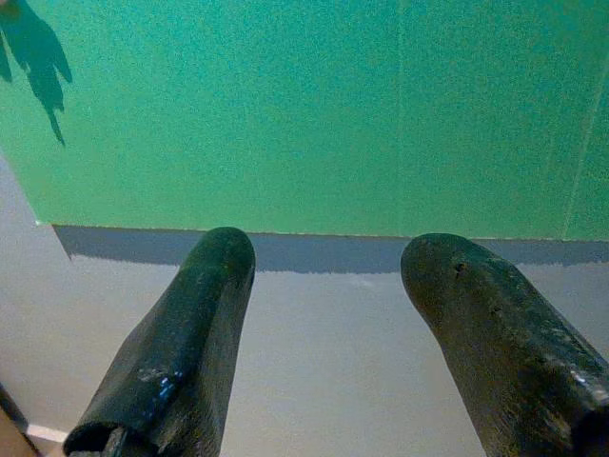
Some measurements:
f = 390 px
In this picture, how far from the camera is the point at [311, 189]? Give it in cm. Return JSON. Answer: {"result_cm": 33.2}
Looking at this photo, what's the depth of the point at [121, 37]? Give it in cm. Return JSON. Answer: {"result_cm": 31.7}
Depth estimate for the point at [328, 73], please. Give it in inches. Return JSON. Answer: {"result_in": 11.2}
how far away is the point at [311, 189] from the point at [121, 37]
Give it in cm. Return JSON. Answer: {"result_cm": 20.2}
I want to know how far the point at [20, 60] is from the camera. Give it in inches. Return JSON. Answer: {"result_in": 13.9}
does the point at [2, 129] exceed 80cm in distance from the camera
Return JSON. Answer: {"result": false}
